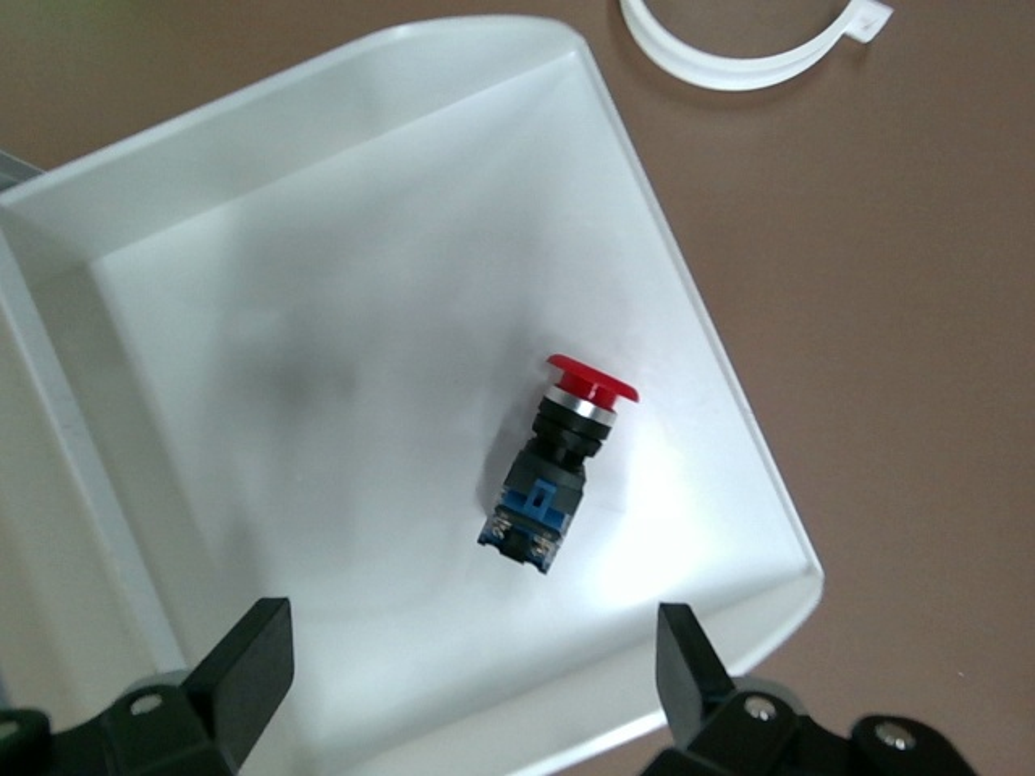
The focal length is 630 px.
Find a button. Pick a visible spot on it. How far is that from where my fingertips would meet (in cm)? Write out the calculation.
Where the fingertips would meet: at (480, 618), depth ≈ 16.4 cm
Button: at (558, 466), depth ≈ 23.2 cm
Forward = object depth - fingertip depth = 23.2 - 16.4 = 6.8 cm
Right of the fingertips ≈ 2.5 cm
Down from the fingertips ≈ -3.2 cm
Distance = √(forward² + right² + down²) = √(6.8² + 2.5² + (-3.2)²) = 7.9 cm
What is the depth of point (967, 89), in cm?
39.5
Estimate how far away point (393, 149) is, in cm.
27.1
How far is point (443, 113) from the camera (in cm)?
27.1
